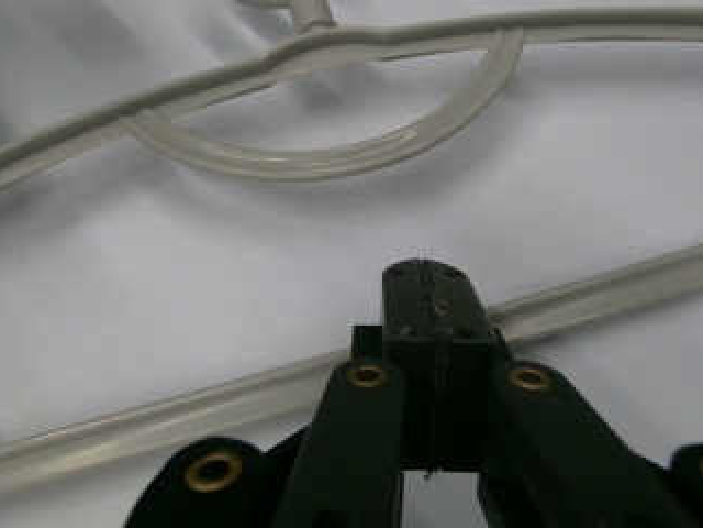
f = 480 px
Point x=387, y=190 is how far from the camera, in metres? 0.146 m
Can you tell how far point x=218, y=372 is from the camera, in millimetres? 123 mm
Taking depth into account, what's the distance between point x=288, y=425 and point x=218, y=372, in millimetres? 32 mm
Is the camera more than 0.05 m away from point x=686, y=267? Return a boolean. True
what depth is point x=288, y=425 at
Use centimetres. 10.0 cm
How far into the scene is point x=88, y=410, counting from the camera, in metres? 0.122 m
